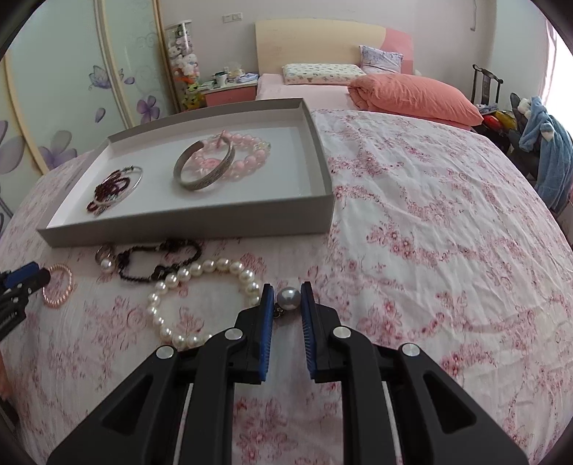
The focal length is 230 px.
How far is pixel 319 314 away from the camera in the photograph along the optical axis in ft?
0.28

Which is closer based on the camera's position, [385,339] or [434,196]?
[385,339]

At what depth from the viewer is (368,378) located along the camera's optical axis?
51mm

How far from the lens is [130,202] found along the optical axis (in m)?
0.19

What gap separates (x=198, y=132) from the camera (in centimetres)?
27.6

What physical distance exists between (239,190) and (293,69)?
1.76 meters

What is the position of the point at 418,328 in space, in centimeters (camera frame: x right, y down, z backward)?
(7.8, 5.7, -10.8)

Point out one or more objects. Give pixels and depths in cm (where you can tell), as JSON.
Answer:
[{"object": "grey pearl earring", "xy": [289, 298], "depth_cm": 11.9}, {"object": "pink bead bracelet", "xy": [248, 157]}, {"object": "silver cuff", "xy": [204, 165], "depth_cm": 20.7}, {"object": "grey tray", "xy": [178, 225], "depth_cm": 14.0}, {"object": "floral cloth", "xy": [434, 252], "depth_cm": 14.0}, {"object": "black bead bracelet", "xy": [160, 263]}]

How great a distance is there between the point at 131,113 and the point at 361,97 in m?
1.55

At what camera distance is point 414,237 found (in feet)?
0.49

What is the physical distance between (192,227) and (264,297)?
0.250 feet

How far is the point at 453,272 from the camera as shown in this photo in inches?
5.06

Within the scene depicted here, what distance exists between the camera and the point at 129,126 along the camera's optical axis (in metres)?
1.20

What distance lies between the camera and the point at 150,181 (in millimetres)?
214

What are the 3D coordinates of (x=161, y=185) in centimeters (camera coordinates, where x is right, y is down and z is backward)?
(-13.1, -4.9, -20.6)

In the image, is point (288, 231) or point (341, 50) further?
point (341, 50)

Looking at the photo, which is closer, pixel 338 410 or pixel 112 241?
pixel 338 410
